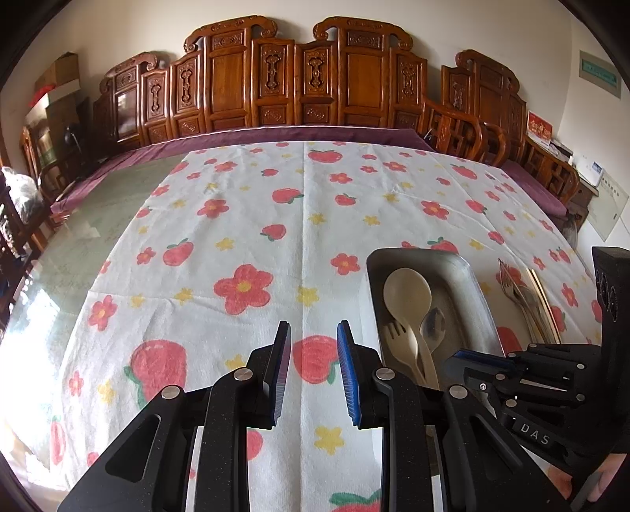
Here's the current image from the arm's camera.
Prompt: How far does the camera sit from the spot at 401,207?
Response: approx. 382 millimetres

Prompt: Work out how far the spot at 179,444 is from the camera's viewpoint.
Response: approx. 51 millimetres

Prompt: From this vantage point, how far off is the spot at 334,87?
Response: approx. 963 millimetres

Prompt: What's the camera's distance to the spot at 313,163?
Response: approx. 486 millimetres

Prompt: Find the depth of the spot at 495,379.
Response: approx. 112 millimetres

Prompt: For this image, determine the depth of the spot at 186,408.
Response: approx. 64 millimetres

